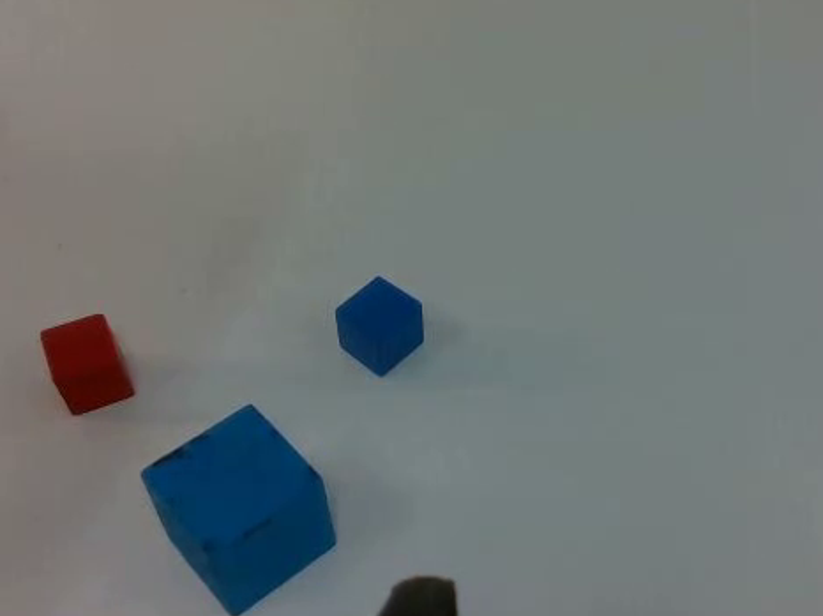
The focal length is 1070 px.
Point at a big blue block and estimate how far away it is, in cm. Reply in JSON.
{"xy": [237, 496], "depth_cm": 39.7}
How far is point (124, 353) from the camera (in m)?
0.506
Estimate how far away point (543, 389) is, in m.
0.493
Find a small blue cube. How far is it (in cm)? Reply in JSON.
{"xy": [378, 320], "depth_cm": 48.3}
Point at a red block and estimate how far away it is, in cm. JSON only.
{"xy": [80, 350], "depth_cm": 46.9}
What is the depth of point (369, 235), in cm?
55.9
